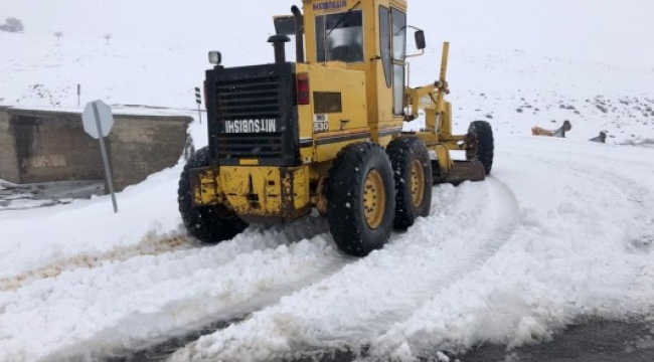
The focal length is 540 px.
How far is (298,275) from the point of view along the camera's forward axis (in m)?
4.75

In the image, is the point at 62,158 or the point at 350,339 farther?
the point at 62,158

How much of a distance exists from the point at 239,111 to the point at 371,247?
1.89 meters

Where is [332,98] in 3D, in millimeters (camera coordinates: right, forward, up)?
(58, 5582, 864)

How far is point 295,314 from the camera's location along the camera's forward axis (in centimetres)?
375

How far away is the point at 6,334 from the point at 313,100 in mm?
3199

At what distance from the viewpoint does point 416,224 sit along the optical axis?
608cm

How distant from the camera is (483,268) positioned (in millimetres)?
4465

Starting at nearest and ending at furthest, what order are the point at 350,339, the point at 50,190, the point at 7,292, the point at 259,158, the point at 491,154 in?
1. the point at 350,339
2. the point at 7,292
3. the point at 259,158
4. the point at 491,154
5. the point at 50,190

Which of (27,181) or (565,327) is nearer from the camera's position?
(565,327)

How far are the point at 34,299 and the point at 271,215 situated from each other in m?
2.12

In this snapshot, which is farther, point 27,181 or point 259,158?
point 27,181

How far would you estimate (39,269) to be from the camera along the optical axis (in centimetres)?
524

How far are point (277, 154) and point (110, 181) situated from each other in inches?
167

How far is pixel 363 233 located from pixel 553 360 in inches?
88.6

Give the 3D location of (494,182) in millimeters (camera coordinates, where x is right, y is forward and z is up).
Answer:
(2871, 9195, -26)

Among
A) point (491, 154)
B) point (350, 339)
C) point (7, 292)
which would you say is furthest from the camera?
point (491, 154)

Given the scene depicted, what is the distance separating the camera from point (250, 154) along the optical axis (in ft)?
17.5

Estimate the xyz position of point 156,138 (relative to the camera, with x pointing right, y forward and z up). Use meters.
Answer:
(-6.12, 19.27, 1.54)

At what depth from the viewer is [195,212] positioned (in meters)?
5.81

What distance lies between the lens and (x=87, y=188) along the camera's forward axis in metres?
22.6

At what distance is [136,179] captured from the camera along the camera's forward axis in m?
20.3

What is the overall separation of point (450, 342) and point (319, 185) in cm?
246
